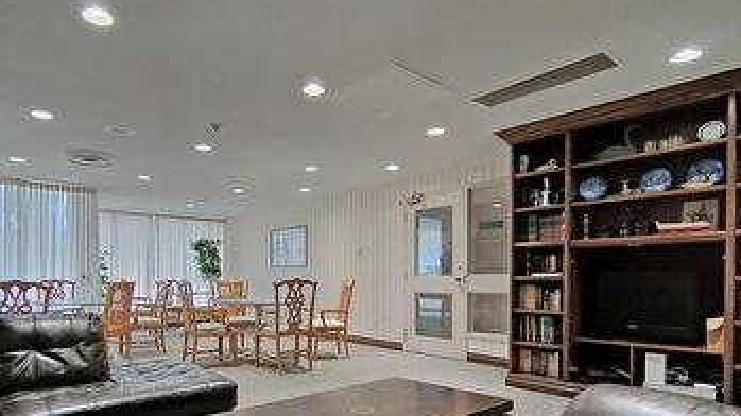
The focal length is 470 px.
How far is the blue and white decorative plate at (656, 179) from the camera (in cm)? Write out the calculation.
Edge pixels: (639, 179), (673, 179)
Real size: about 27.0 cm
Size in the image = 673 - 639 = 34 px
Distance = focal length * real size / size in the image = 470 * 27.0 / 34 = 373.2 cm
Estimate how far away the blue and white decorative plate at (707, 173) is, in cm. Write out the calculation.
Edge pixels: (687, 172), (725, 171)
Real size: about 28.3 cm
Size in the image = sqrt((725 - 687)^2 + (172 - 171)^2) = 38 px
Distance = focal length * real size / size in the image = 470 * 28.3 / 38 = 350.0 cm
